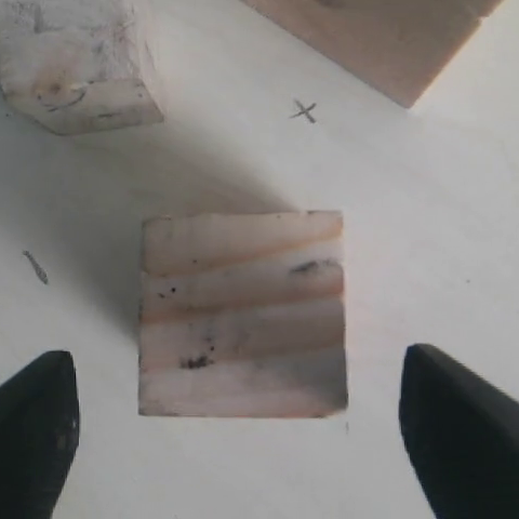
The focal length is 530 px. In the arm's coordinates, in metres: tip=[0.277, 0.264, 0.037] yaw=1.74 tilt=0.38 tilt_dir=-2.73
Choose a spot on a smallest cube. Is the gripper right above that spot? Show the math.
Smallest cube: at (242, 308)
Where the gripper would land: (241, 381)
Offset right in the image ≈ 0.000 m
Offset up in the image ≈ 0.017 m
Image right, in the arm's axes = (cos(yaw), sin(yaw)) = (cos(1.74), sin(1.74)) = (-0.168, 0.986)
Image up, in the arm's axes = (-sin(yaw), cos(yaw)) = (-0.986, -0.168)
Move = offset right · image right + offset up · image up = 0.000 · (-0.168, 0.986) + 0.017 · (-0.986, -0.168) = (-0.017, -0.003) m
New position = tip + move = (0.277, 0.264) + (-0.017, -0.003) = (0.260, 0.261) m
Distance to move = √((-0.017)² + (-0.003)²) = 0.017 m
Lined up (within 0.02 m)? 0.017 < 0.02, so yes
